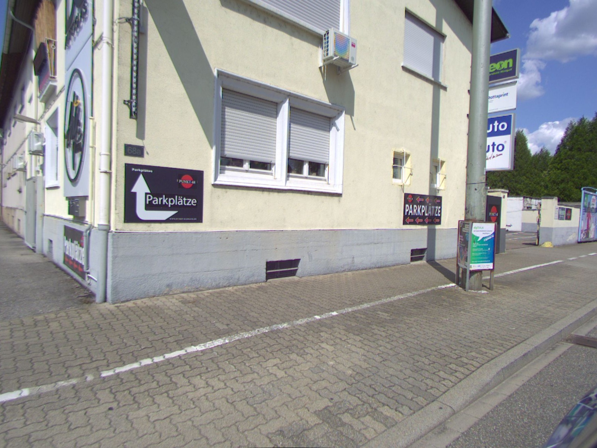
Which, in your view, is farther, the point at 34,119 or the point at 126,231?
the point at 34,119

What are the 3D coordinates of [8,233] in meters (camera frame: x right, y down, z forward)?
(-13.89, 0.45, 17.46)

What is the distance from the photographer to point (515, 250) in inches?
575

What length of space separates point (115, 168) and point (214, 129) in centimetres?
165

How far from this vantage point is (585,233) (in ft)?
70.8

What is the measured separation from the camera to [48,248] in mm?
9676

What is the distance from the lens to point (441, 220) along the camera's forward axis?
36.0 ft

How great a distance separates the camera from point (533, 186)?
58.6 meters

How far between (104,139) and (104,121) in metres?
0.25

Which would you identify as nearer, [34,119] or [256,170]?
[256,170]

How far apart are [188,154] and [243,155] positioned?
114 centimetres

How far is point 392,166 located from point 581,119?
49823mm

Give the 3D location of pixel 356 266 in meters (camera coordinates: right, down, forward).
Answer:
(1.30, 0.93, 8.39)

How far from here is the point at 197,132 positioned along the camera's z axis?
5798mm

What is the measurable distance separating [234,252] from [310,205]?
1.97 meters

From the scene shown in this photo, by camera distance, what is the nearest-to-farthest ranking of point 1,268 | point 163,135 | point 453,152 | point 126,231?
1. point 126,231
2. point 163,135
3. point 1,268
4. point 453,152

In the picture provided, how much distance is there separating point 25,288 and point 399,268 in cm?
750

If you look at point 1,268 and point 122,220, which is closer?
point 122,220

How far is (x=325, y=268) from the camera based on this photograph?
7742 millimetres

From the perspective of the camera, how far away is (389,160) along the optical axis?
359 inches

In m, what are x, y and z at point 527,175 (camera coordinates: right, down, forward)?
(36.53, -7.46, 59.82)

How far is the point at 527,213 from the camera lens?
30732 millimetres

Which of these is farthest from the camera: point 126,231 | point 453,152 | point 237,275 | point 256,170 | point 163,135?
point 453,152
